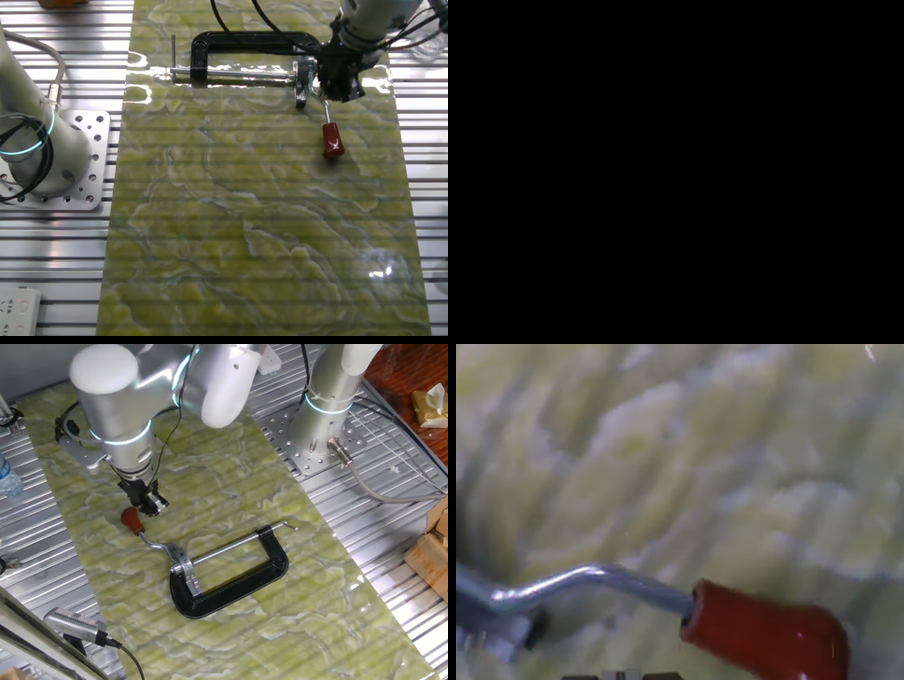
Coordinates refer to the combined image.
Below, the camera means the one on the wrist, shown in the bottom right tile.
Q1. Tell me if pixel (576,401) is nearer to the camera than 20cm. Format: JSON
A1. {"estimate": false}

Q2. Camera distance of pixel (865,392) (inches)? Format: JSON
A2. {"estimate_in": 13.8}

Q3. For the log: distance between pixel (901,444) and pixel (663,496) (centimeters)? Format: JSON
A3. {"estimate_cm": 11.6}

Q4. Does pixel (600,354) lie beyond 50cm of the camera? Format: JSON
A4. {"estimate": false}

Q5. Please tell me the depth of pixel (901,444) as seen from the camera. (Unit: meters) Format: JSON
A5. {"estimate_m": 0.352}

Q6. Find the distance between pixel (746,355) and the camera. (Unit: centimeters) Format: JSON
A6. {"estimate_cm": 35.3}

